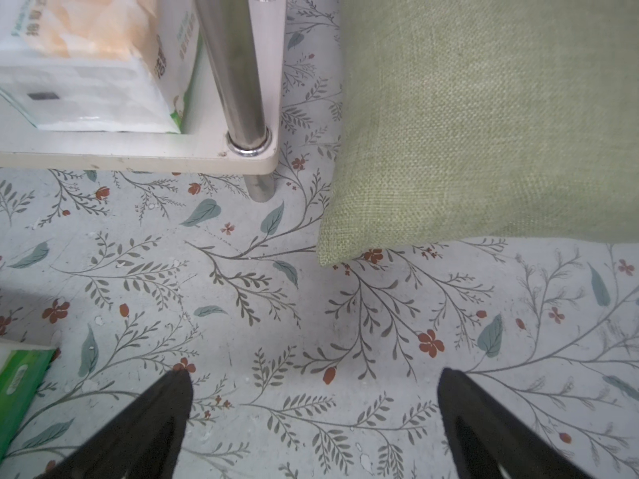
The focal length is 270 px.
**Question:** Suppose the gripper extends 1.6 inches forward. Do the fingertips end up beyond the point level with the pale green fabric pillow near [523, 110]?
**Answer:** no

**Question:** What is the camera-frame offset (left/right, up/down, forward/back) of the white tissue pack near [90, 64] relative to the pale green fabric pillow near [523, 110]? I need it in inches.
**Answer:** left by 8.6 inches; up by 0.8 inches; back by 0.1 inches

